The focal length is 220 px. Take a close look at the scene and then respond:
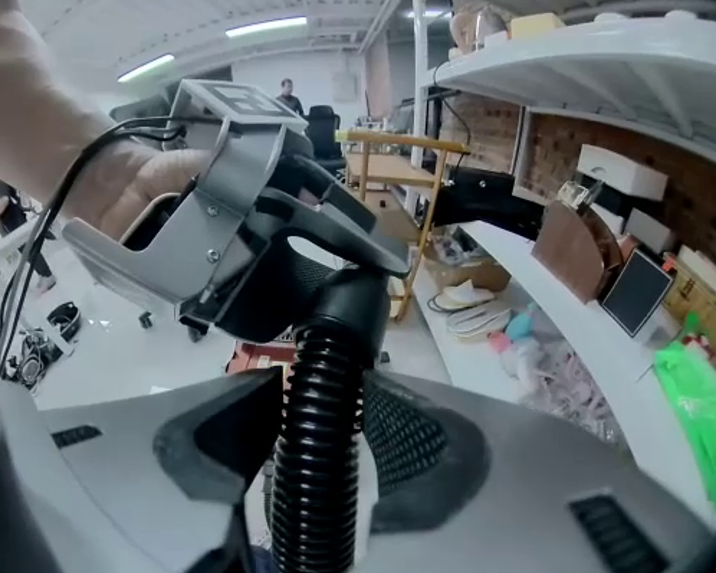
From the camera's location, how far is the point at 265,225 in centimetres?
11.3

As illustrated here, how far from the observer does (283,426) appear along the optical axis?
4.05 inches

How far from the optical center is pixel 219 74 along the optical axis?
265.7 cm

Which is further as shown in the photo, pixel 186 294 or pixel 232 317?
pixel 232 317

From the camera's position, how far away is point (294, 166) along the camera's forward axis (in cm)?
11.0

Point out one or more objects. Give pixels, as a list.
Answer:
- ribbed hose (317, 497)

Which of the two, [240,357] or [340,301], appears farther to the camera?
[240,357]

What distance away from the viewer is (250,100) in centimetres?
9.7

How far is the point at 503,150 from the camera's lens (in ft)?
3.440

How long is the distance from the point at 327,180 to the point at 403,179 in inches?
23.33

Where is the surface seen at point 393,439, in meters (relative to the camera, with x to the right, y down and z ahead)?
(0.017, 0.066, 0.086)

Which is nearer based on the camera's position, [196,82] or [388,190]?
[196,82]

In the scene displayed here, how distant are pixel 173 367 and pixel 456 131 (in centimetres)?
236.9

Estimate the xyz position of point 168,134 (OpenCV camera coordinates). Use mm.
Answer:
(-127, -104, 94)

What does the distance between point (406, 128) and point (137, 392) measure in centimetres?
271.7

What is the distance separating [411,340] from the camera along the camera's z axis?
974 millimetres

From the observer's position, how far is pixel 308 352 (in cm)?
10.9

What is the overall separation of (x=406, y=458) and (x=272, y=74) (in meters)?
5.670
